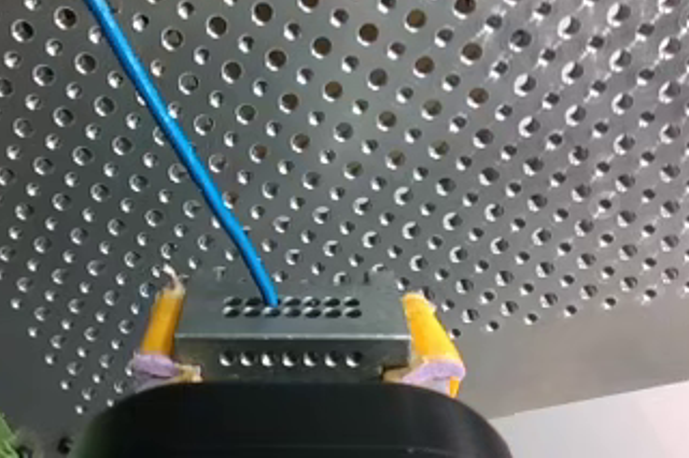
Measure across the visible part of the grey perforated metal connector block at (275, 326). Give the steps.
True size ≈ 3.9 cm
Edges: (179, 326), (405, 326)
Size in the image = 405 − 179 = 226 px
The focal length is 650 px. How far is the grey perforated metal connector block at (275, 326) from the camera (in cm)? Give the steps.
Depth = focal length × true size ÷ size in the image = 650 × 3.9 ÷ 226 = 11.2 cm
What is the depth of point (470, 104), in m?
0.287
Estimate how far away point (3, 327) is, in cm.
35.7
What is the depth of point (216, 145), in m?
0.300
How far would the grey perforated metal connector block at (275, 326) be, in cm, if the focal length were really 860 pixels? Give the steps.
Depth = focal length × true size ÷ size in the image = 860 × 3.9 ÷ 226 = 14.8 cm
